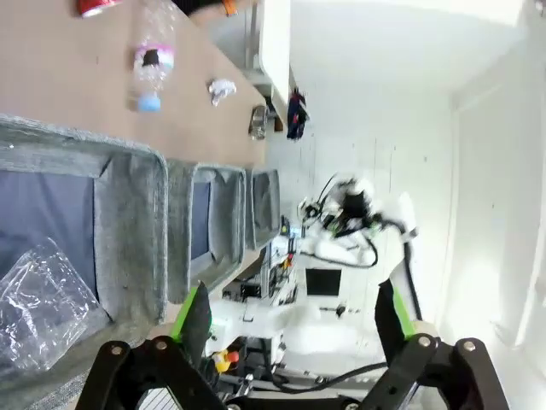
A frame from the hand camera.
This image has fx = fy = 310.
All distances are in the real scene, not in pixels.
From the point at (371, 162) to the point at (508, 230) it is 1.92 m.
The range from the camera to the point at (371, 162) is 3.74 m.
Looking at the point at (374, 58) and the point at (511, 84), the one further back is the point at (374, 58).
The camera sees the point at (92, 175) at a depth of 0.32 m.
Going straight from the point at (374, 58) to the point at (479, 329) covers 3.02 m.
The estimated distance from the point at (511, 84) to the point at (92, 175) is 3.05 m.
